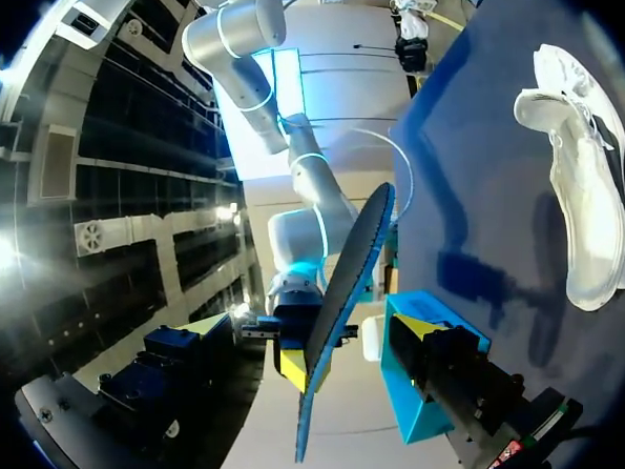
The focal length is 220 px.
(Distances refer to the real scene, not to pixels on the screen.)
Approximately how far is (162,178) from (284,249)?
4.513m

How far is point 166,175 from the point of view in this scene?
3.683 m

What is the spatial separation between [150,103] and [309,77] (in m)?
3.526

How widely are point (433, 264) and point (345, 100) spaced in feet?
6.263

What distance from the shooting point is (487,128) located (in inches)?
11.31

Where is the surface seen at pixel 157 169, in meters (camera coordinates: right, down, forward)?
(-3.014, -1.250, 3.410)

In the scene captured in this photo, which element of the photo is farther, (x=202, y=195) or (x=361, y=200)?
(x=202, y=195)

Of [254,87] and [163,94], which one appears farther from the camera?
[163,94]

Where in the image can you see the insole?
[346, 281]

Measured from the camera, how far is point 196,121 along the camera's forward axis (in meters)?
4.294

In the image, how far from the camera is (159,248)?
3.567m

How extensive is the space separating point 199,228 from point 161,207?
45.79 inches

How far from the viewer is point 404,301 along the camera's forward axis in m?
0.592

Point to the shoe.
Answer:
(582, 186)

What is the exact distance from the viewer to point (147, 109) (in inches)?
115.00

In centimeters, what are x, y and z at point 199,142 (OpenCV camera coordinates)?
(-269.2, -218.1, 446.2)

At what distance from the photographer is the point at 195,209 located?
4.563 m

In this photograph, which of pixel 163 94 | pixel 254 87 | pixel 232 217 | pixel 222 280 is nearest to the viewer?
pixel 254 87

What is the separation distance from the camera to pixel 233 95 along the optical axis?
37.8 centimetres
